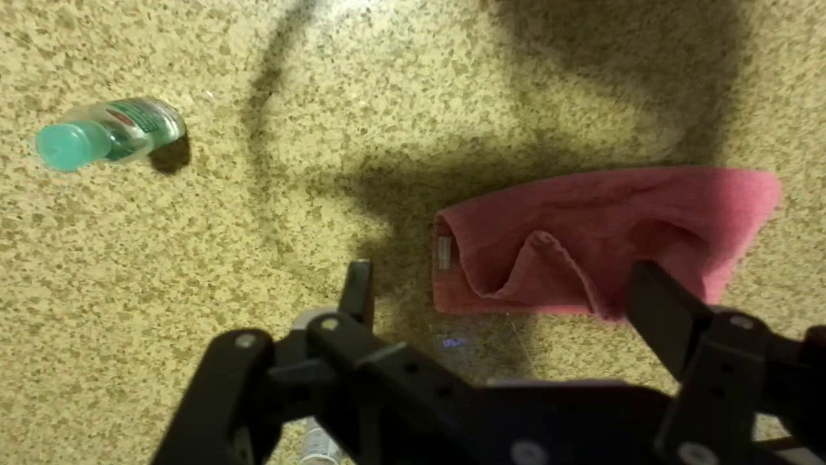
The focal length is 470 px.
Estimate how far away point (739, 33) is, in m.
0.347
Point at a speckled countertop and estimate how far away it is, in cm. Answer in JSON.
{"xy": [162, 258], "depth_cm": 37.2}
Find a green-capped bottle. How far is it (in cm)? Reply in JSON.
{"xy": [112, 132], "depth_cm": 26.6}
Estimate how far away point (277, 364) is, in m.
0.109
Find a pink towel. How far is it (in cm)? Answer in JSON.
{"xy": [604, 235], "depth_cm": 37.9}
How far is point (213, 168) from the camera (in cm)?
35.2
